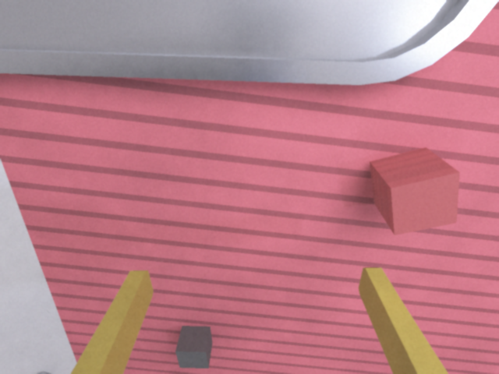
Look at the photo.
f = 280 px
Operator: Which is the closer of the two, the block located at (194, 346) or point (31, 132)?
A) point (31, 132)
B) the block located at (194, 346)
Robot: A
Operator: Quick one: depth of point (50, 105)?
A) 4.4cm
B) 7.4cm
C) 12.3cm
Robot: C
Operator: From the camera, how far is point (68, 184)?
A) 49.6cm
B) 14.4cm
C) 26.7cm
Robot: B
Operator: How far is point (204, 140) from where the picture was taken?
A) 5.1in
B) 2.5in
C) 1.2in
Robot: A
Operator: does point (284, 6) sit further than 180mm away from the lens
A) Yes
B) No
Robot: B
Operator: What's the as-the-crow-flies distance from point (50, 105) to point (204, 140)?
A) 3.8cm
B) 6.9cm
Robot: B
